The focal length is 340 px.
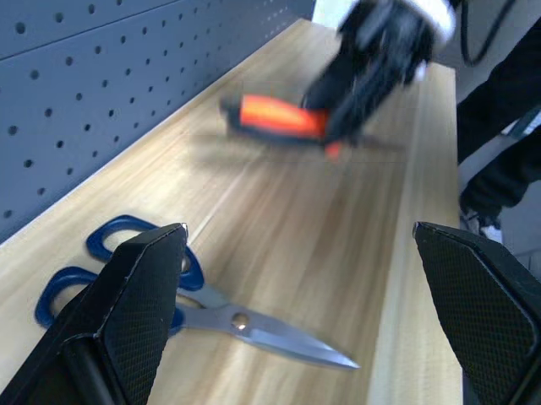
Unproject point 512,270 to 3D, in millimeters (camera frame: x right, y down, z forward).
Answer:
(51, 14, 69)

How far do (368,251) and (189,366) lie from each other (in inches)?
5.90

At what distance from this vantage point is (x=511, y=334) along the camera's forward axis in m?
0.063

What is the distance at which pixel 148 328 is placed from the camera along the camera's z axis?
74mm

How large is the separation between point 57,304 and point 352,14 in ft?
0.848

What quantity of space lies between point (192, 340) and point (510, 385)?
16.1 centimetres

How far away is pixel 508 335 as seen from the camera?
0.208 ft

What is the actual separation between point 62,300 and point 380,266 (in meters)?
0.211

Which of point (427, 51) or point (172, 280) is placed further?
point (427, 51)

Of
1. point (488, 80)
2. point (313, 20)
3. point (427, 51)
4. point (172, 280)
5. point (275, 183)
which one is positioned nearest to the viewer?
point (172, 280)

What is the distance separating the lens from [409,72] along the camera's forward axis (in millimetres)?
219

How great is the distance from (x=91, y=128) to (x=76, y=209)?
2.45 inches

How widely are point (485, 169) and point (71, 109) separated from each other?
4.164 ft

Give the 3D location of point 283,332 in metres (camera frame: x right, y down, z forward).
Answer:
(0.008, 0.076, 0.197)

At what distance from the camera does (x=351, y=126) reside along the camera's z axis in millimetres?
225

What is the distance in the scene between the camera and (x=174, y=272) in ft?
0.310

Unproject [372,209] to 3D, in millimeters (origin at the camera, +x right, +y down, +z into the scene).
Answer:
(87, 3, 287)

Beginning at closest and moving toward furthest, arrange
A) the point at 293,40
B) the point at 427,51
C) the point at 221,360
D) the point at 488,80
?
the point at 221,360 → the point at 427,51 → the point at 293,40 → the point at 488,80

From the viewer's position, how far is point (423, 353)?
20.8 centimetres

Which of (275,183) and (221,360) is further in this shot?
(275,183)

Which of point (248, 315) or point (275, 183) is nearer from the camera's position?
point (248, 315)

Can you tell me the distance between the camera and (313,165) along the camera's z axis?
0.312 m

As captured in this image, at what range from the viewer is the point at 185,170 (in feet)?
0.915
